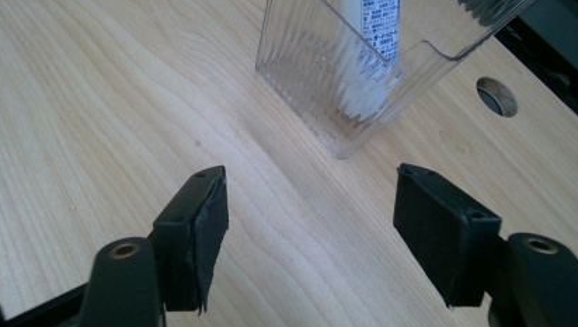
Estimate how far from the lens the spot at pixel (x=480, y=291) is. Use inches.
2.9 inches
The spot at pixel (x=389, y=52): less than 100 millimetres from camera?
no
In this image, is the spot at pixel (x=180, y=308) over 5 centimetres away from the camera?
yes
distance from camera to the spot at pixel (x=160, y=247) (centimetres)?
6.8 centimetres
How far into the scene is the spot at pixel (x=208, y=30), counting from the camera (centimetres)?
23.6 centimetres
